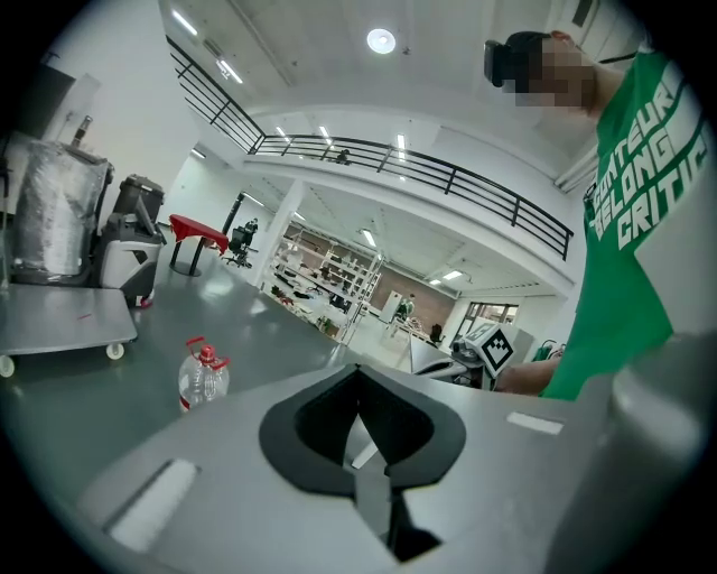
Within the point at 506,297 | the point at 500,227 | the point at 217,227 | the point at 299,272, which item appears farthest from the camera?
the point at 217,227

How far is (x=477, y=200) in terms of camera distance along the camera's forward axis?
2.39 metres

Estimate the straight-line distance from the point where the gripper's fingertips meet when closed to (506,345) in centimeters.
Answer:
27.5

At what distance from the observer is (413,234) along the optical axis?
12.621 ft

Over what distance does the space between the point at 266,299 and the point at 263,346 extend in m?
1.49

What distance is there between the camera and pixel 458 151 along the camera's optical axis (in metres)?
2.59

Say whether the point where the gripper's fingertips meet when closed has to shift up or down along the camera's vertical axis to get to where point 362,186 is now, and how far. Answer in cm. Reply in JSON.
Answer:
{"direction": "up", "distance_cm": 169.7}

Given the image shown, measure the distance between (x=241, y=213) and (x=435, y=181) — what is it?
8.33m

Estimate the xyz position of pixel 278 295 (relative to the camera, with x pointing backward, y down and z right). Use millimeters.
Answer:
(-3338, 245, -1664)

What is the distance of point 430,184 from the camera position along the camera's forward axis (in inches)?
99.98

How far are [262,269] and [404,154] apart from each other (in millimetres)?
3583

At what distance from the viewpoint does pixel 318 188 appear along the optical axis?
315.4 centimetres

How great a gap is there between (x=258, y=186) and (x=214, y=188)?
161.8 centimetres

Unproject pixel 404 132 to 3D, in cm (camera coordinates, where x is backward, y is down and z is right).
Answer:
(-427.6, -486.9, 151.1)

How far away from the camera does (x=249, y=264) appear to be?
5.29 m

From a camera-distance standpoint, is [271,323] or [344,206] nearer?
[271,323]

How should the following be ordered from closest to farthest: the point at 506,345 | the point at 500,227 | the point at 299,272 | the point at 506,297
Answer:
the point at 506,345 → the point at 500,227 → the point at 299,272 → the point at 506,297

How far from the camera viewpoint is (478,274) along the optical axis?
4132 millimetres

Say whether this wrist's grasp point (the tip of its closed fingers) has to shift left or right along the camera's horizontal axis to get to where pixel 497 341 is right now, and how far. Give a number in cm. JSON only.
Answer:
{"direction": "right", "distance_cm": 22.9}

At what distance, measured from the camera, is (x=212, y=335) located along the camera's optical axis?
1.28 m

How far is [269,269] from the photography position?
10.815ft

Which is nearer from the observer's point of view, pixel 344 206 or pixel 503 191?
pixel 503 191

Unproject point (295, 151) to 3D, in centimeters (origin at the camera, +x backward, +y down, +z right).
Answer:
(-342.4, -326.8, -155.5)

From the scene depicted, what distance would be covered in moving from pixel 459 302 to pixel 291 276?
21.687 feet

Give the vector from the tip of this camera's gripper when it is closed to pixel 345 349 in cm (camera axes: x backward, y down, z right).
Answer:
(-247.0, 98.9, -20.6)

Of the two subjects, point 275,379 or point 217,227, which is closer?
point 275,379

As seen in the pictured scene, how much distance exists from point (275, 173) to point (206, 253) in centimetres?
261.6
